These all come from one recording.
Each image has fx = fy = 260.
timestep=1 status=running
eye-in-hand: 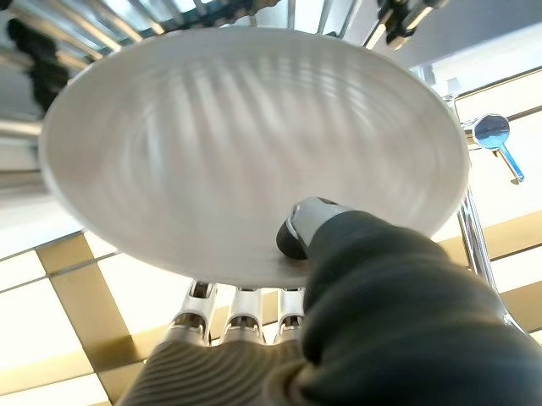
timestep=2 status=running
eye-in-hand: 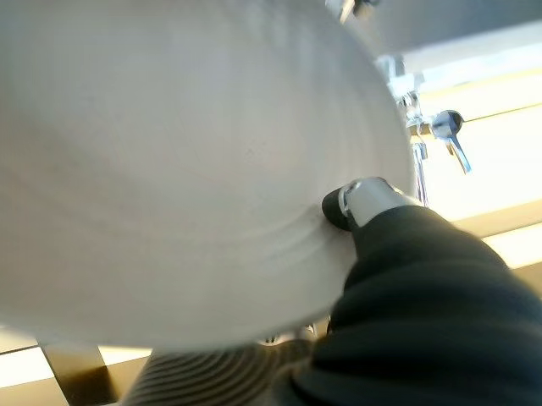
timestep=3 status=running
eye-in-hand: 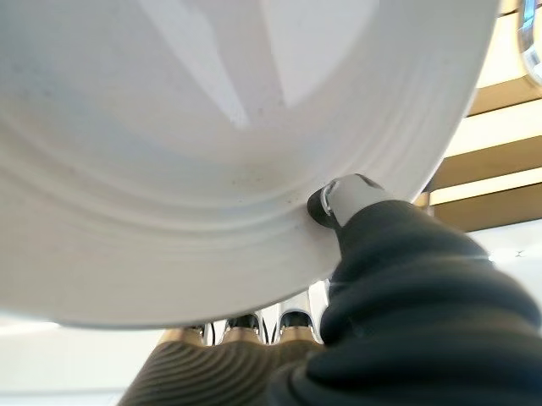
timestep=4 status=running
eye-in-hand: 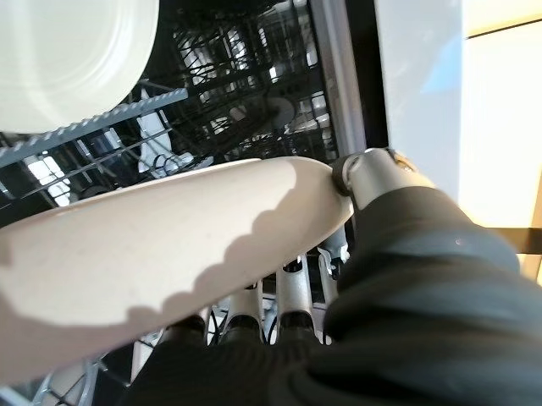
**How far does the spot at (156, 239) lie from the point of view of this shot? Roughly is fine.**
The estimated depth of the spot at (156, 239) from the camera is 8 centimeters.

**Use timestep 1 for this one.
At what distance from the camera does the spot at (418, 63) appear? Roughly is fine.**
The distance from the camera to the spot at (418, 63) is 32 centimeters.

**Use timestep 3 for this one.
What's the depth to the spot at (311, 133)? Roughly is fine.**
The spot at (311, 133) lies at roughly 13 centimeters from the camera.

